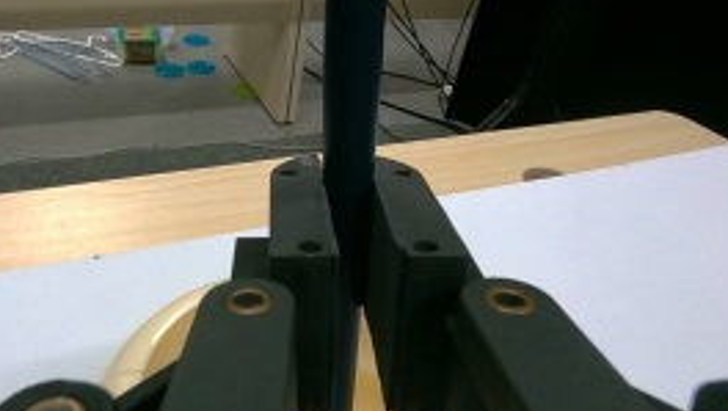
Which is further off, pixel (657, 227) or pixel (296, 26)? pixel (296, 26)
Between pixel (219, 48) and pixel (301, 42), which is nearer the lens? pixel (301, 42)
I want to know how far pixel (67, 67) is from the camera. 1.87 meters
In terms of depth, which comes first from the camera: pixel (108, 45) or pixel (144, 153)? pixel (144, 153)
Length of the straight line joining pixel (657, 227) and pixel (67, 67)? 1.93 meters
